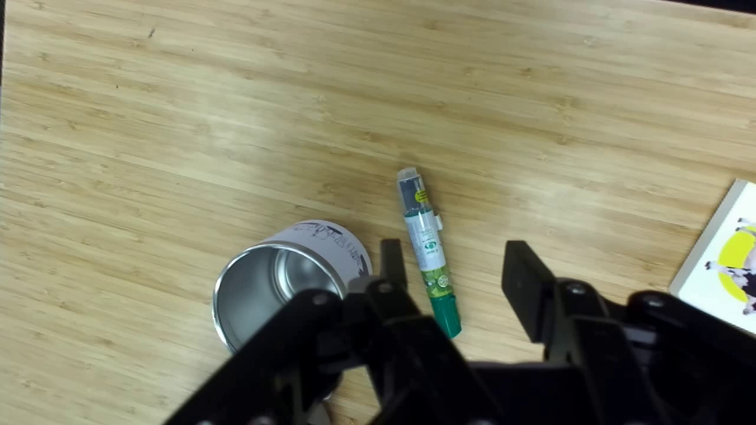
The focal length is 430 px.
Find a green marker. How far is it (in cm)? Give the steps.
Pixel: (423, 222)
Opposite edges: (407, 168), (457, 334)
Apparent span = √((457 − 407)² + (334 − 168)²) = 173 px
True span ≈ 12.8 cm
Distance from the camera = focal length × true span ÷ apparent span = 430 × 12.8 ÷ 173 = 31.8 cm
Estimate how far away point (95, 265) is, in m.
0.386
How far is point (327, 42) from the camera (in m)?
0.320
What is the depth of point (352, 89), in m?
0.322
